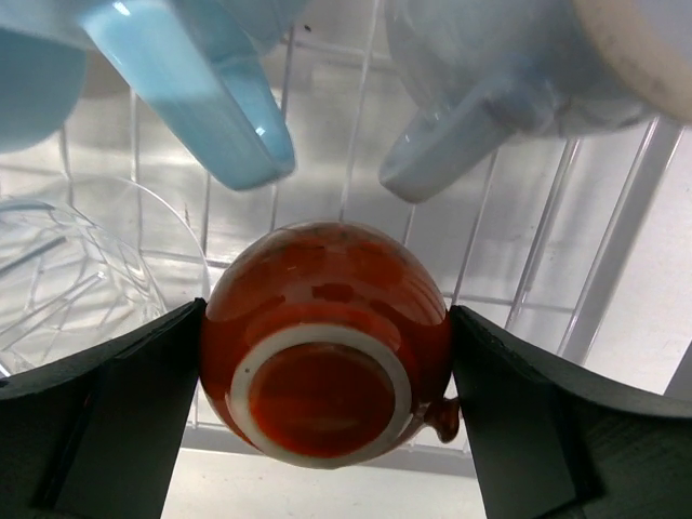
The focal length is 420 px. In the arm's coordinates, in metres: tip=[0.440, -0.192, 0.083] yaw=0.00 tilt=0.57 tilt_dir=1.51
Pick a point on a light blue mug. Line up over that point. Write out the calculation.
Light blue mug: pixel (188, 54)
Where the gripper would land: (327, 312)
Gap right in the picture ≈ -0.022 m
Gap up in the picture ≈ 0.074 m
Picture right, in the arm's axes = (cos(yaw), sin(yaw)) = (cos(0.00), sin(0.00)) = (1.000, 0.000)
Picture up, in the arm's axes = (-sin(yaw), cos(yaw)) = (0.000, 1.000)
Move = gap right · picture right + gap up · picture up = -0.022 · (1.000, 0.000) + 0.074 · (0.000, 1.000) = (-0.022, 0.074) m
Goal = tip + move = (0.440, -0.192) + (-0.022, 0.074) = (0.418, -0.118) m
Length of the move = √((-0.022)² + 0.074²) = 0.077 m
Lined up already (within 0.02 m)? 0.077 ≥ 0.02, so no
